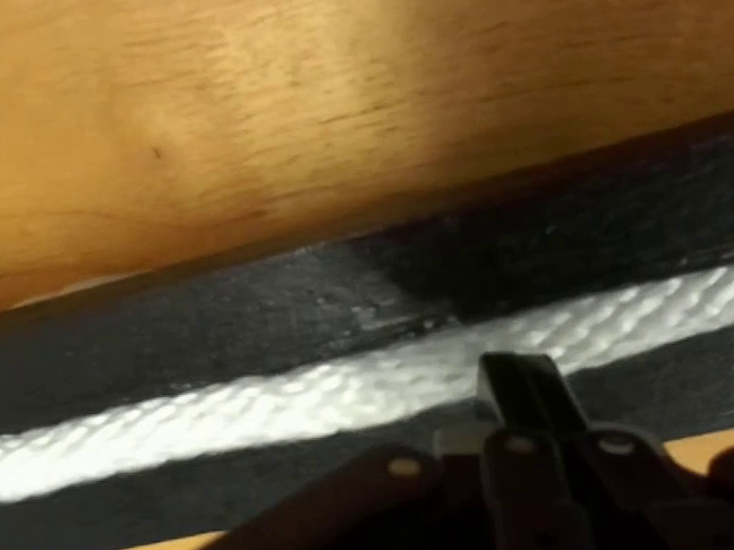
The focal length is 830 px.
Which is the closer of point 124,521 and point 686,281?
point 686,281

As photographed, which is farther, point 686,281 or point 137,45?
point 137,45

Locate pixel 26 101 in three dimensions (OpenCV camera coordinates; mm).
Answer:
(-91, -46, 226)

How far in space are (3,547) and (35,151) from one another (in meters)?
0.107

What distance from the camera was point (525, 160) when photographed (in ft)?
0.719

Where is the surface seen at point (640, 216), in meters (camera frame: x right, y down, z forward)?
(0.054, -0.011, 0.166)

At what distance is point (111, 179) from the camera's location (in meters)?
0.233

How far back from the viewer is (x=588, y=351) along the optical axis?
177 millimetres

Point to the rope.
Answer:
[96,448]

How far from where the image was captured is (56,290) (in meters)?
0.249

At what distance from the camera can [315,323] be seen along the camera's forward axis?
182mm

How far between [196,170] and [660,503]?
0.161 meters

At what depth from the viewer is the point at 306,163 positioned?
8.89 inches

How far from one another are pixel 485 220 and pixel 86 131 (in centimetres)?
11.9

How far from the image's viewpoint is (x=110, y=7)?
214 mm

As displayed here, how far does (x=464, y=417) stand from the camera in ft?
0.605

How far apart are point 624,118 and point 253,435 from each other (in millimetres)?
121

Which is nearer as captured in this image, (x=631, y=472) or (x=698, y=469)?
(x=631, y=472)
